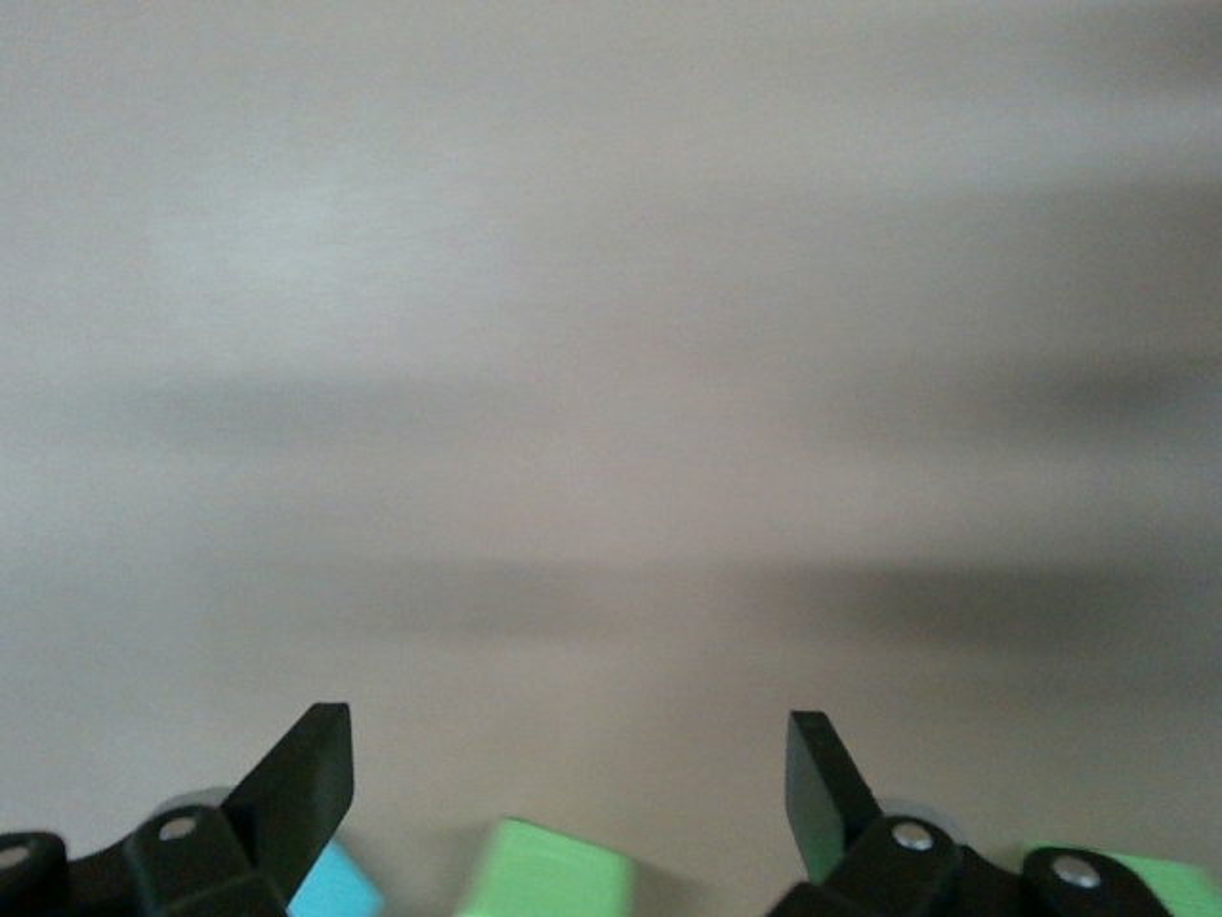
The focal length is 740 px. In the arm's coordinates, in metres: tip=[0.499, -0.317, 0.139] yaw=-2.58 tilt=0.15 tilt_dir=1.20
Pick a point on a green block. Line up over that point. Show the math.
Green block: pixel (545, 877)
Spot straight below the gripper: (635, 553)
Gap right in the image ≈ -0.038 m
Gap up in the image ≈ -0.135 m
Image right, in the arm's axes = (cos(yaw), sin(yaw)) = (cos(-2.58), sin(-2.58)) = (-0.846, -0.533)
Image up, in the arm's axes = (-sin(yaw), cos(yaw)) = (0.533, -0.846)
Move = gap right × image right + gap up × image up = -0.038 × (-0.846, -0.533) + (-0.135) × (0.533, -0.846) = (-0.040, 0.134) m
Target = tip + move = (0.499, -0.317) + (-0.040, 0.134) = (0.459, -0.183) m
Distance to move = √((-0.040)² + 0.134²) = 0.140 m
Lined up before the move (within 0.02 m)? 0.140 ≥ 0.02, so no
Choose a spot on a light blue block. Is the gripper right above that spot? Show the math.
Light blue block: pixel (338, 891)
Spot straight below the gripper: (635, 553)
Gap right in the image ≈ -0.141 m
Gap up in the image ≈ -0.163 m
Image right, in the arm's axes = (cos(yaw), sin(yaw)) = (cos(-2.58), sin(-2.58)) = (-0.846, -0.533)
Image up, in the arm's axes = (-sin(yaw), cos(yaw)) = (0.533, -0.846)
Move = gap right × image right + gap up × image up = -0.141 × (-0.846, -0.533) + (-0.163) × (0.533, -0.846) = (0.032, 0.213) m
Target = tip + move = (0.499, -0.317) + (0.032, 0.213) = (0.531, -0.104) m
Distance to move = √(0.032² + 0.213²) = 0.215 m
Lined up (within 0.02 m)? 0.215 ≥ 0.02, so no
